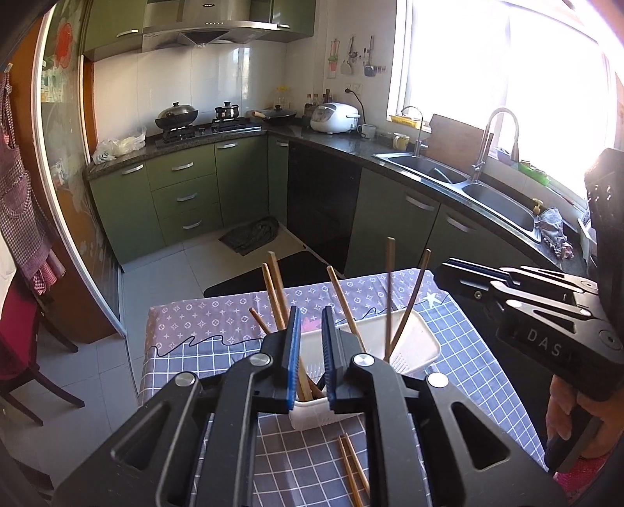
Pixel x=367, y=403 has a depth from the camera of 0.06 m.
Pixel x=202, y=160 has a depth from the camera of 1.38 m.
Pixel x=427, y=149 has a depth from the camera of 1.16 m.
